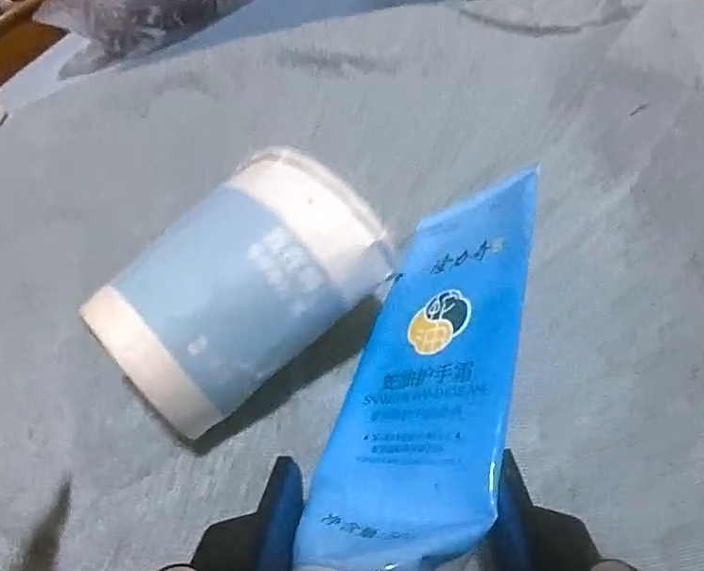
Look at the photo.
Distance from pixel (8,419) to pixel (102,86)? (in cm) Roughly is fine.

The distance is about 32cm.

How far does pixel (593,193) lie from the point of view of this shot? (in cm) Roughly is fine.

19cm or so.

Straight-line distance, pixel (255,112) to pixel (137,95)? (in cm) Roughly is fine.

My estimate is 13cm.

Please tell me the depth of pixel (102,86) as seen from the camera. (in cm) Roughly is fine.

I'd say 42cm.

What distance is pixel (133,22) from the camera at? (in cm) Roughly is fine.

50cm or so.

